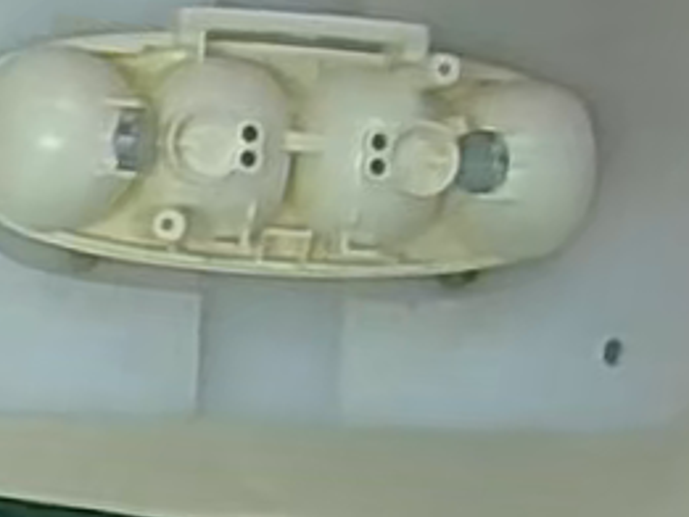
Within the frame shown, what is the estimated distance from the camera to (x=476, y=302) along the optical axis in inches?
7.64

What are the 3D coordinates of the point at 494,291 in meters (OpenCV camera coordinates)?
(0.016, 0.004, 0.194)

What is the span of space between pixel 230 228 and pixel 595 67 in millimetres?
46

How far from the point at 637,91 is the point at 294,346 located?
0.046 meters

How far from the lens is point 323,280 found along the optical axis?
0.189 metres

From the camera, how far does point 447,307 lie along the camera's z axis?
0.193m

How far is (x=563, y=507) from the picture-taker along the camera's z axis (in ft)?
0.710

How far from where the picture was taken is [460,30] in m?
0.193

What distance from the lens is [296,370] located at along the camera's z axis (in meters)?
0.189

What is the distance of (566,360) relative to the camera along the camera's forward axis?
0.196 m

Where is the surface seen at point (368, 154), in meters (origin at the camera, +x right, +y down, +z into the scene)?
(0.002, -0.010, 0.174)

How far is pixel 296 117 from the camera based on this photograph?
180mm

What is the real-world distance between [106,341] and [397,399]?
0.032m

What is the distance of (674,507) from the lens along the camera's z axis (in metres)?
0.219

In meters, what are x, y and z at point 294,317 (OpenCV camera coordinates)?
(-0.005, 0.006, 0.189)

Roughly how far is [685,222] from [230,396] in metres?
0.053
